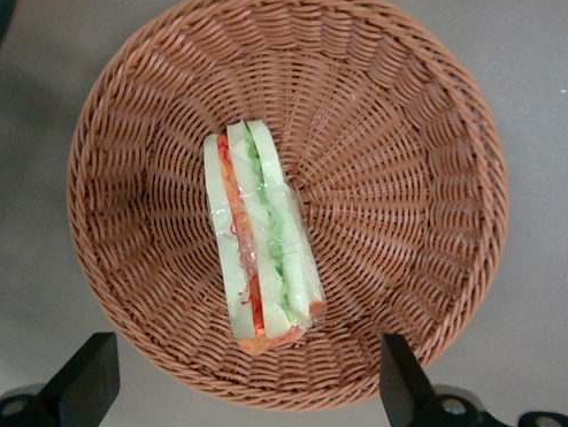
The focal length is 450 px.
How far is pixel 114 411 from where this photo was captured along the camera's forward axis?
1.349ft

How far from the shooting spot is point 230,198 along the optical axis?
27.5 centimetres

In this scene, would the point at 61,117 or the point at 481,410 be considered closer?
the point at 481,410

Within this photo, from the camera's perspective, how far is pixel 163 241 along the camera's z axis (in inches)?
13.95

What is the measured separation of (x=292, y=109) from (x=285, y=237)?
0.344 feet

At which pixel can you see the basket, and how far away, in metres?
(421, 145), 0.314 metres

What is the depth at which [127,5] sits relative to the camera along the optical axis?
0.327 m

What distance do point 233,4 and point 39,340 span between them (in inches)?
13.14

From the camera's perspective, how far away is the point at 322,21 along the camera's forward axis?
0.276 metres

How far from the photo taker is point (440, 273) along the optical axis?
0.313 m

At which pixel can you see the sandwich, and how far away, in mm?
(260, 243), 256 mm

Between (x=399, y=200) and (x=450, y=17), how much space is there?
0.437 ft

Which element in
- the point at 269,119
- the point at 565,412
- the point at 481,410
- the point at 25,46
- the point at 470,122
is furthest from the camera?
the point at 565,412

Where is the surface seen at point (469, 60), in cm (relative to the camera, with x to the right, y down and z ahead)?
(13.2, -10.9, 31.1)

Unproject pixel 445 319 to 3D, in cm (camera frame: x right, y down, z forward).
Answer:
(10.7, 7.0, 29.6)

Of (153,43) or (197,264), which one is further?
(197,264)

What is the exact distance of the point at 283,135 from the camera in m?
0.320

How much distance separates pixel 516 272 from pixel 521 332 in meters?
0.050

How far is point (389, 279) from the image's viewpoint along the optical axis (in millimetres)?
339
